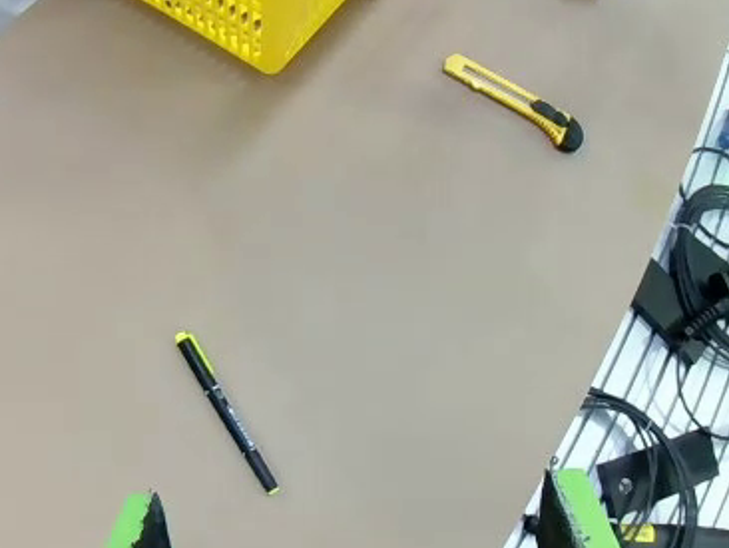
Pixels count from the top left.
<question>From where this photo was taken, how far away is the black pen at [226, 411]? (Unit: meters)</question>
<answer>About 0.500 meters</answer>
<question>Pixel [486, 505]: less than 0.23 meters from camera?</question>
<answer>No</answer>
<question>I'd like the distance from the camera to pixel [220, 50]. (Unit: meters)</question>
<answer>About 0.610 meters</answer>
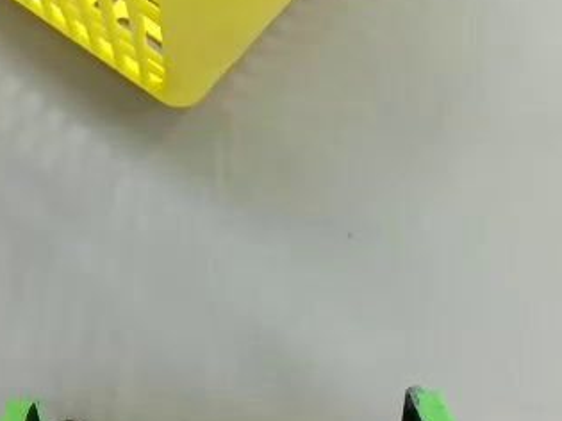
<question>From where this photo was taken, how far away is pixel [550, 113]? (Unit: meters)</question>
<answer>About 0.278 meters</answer>
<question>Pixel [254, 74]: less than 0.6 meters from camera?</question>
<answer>Yes</answer>
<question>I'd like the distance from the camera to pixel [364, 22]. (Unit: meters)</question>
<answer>About 0.276 meters</answer>
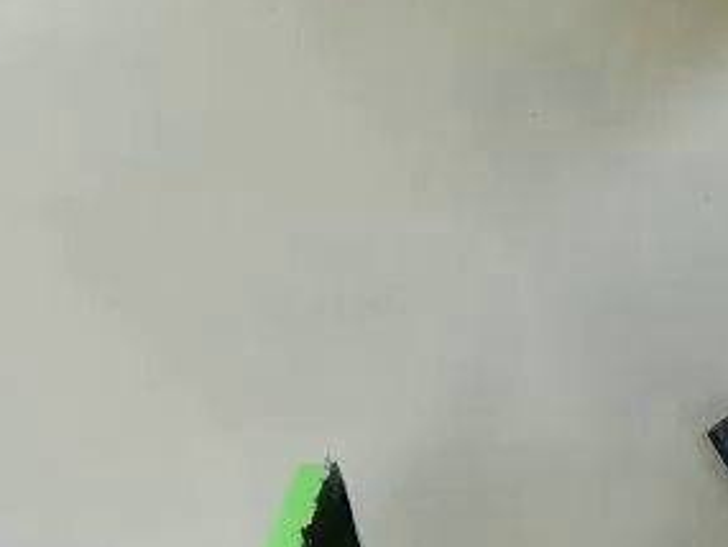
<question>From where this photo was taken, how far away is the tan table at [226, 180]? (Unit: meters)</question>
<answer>About 0.287 meters</answer>
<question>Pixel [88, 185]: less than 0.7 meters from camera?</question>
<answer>Yes</answer>
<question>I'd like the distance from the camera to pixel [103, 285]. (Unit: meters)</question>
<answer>About 0.303 meters</answer>
